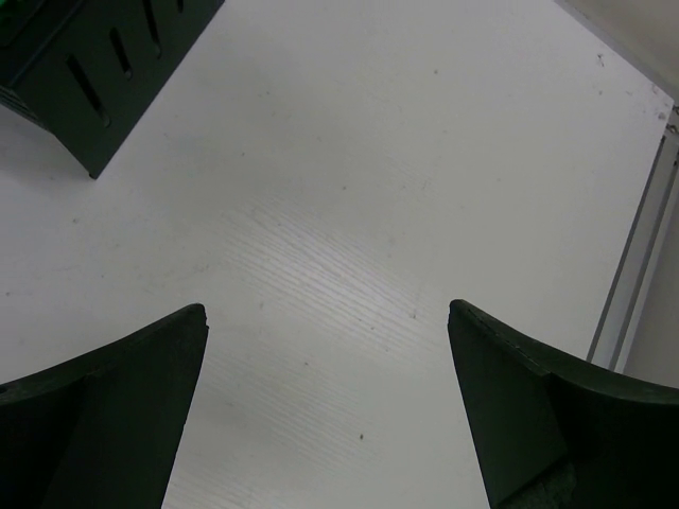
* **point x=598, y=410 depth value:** 6.2 centimetres.
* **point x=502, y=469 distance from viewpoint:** 10.0 centimetres.
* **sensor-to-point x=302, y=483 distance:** 31.4 centimetres.
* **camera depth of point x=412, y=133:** 38.3 centimetres.
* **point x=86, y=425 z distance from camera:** 7.9 centimetres.
